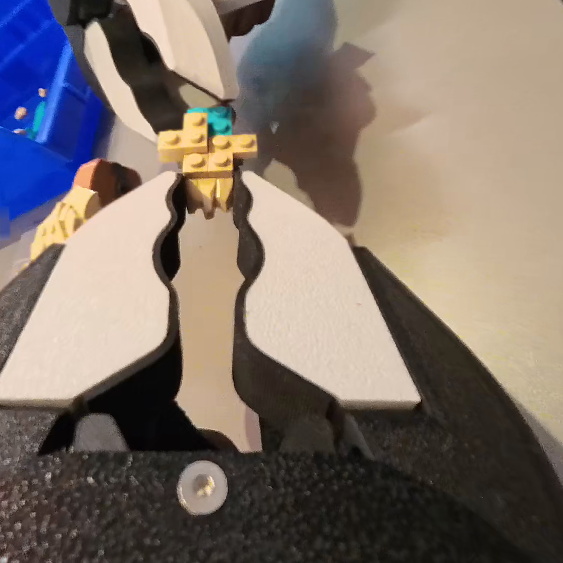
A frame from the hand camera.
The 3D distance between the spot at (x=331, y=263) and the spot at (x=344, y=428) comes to 4 centimetres.
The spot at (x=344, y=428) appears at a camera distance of 7 centimetres.
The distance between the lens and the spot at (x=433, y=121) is 18 centimetres.
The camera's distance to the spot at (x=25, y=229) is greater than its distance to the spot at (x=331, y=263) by 23 centimetres.
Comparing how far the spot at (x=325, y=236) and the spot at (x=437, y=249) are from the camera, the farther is the spot at (x=437, y=249).
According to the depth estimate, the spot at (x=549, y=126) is 16 centimetres from the camera.
